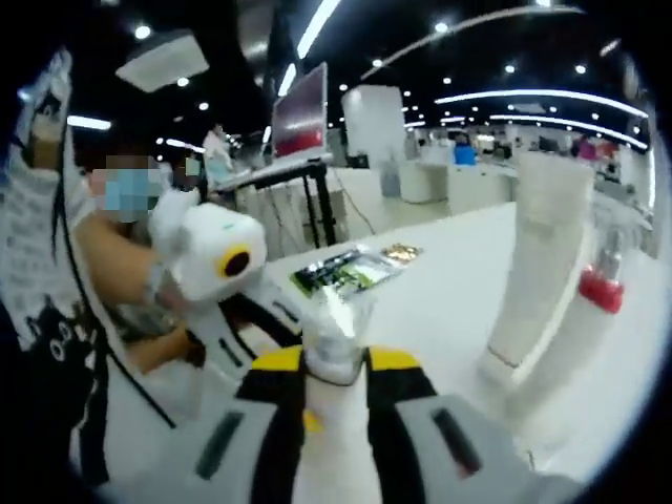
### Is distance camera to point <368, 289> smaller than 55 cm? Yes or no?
Yes.

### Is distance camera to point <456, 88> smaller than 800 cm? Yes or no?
Yes.

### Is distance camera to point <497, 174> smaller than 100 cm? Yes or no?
No.

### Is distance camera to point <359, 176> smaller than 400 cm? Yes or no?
Yes.

